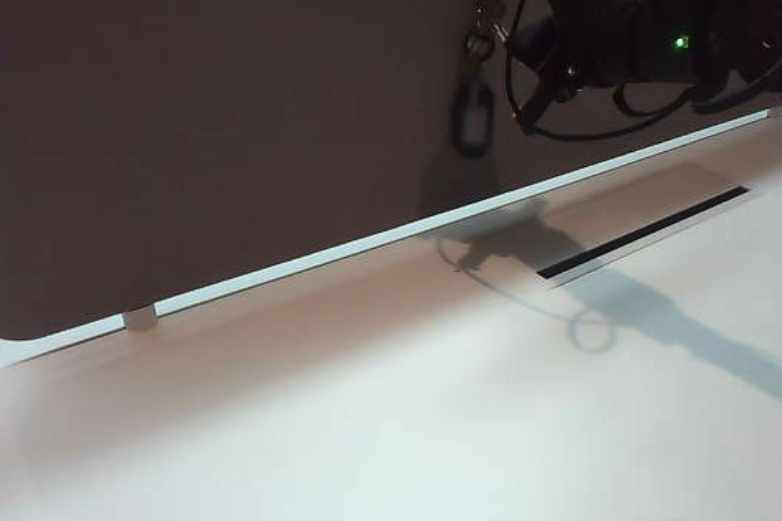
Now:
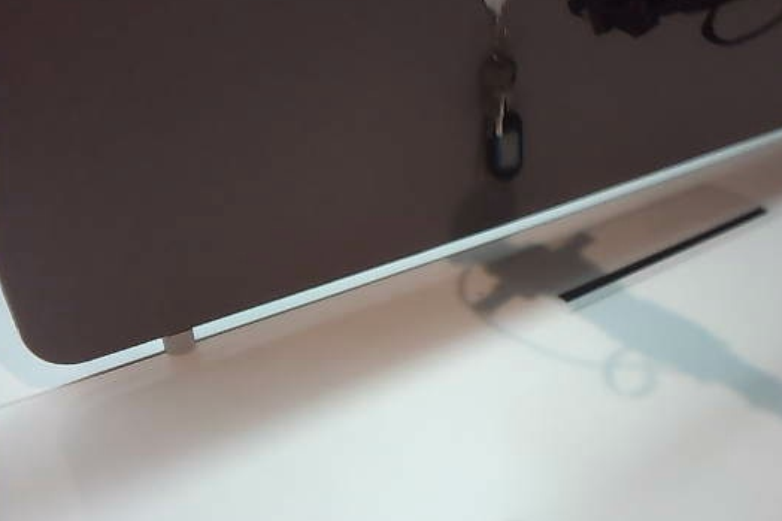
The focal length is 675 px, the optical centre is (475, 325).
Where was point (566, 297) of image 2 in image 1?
[545, 274]
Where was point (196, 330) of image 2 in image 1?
[158, 306]
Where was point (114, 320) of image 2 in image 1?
[69, 293]
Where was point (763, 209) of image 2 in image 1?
[743, 189]
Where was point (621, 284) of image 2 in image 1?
[601, 261]
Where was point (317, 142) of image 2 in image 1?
[284, 108]
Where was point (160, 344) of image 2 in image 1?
[119, 320]
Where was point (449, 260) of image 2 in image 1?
[422, 237]
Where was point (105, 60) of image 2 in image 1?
[55, 13]
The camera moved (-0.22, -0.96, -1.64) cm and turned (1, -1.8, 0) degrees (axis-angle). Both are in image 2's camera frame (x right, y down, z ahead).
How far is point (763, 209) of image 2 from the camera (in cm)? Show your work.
Same point in image 1: (743, 189)
Lens distortion: small
Corrected for the turn = (743, 189) rotated by (-1, 1.8, 0) degrees = (767, 200)
Shift in y = 200 − 209 = -9 px, too small to triangulate
Depth ≈ 86.1 cm
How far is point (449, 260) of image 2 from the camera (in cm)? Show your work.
Same point in image 1: (422, 237)
Lens distortion: small
Corrected for the turn = (422, 237) rotated by (-1, 1.8, 0) degrees = (443, 249)
Shift in y = 249 − 260 = -11 px
Pixels from centre = 249 − 325 = -76 px
Depth = (focal length × move down − pixels from centre × move ahead) / shift = (675 × (-0.96) − (-76) × (-1.64)) / (-11) = (-648 − 124.64) / (-11) = -772.64 / (-11) = 70.2 cm
